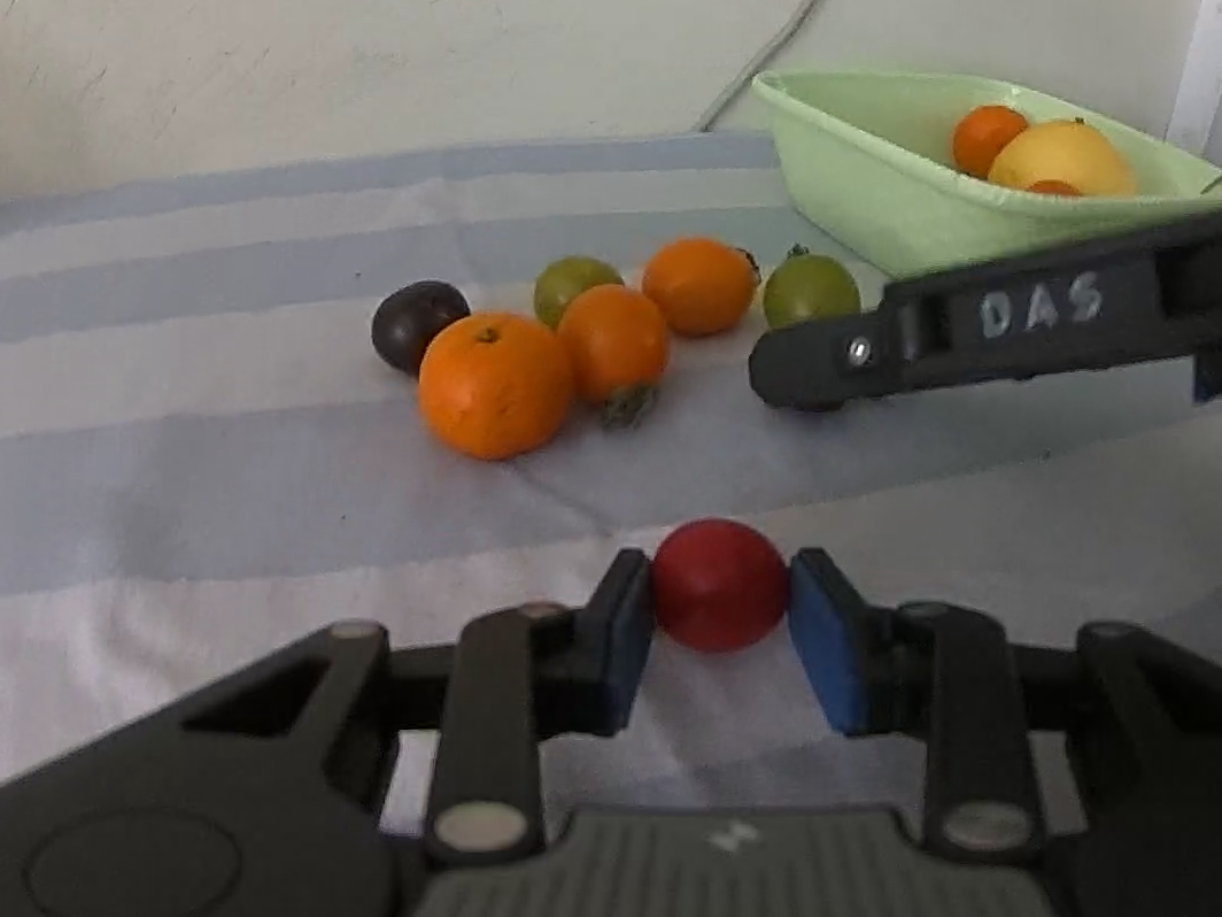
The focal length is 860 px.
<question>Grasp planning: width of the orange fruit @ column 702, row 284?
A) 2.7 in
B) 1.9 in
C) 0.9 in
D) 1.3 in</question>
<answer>D</answer>
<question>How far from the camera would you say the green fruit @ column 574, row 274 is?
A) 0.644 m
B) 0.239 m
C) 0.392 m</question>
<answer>B</answer>
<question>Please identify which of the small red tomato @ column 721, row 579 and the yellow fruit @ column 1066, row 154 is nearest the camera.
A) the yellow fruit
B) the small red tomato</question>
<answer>B</answer>
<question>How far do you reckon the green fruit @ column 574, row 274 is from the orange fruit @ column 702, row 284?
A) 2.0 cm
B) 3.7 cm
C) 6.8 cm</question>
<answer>B</answer>
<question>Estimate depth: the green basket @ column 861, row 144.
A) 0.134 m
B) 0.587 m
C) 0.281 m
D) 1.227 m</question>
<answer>C</answer>
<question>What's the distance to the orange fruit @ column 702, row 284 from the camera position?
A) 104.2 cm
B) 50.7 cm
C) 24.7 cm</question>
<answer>C</answer>
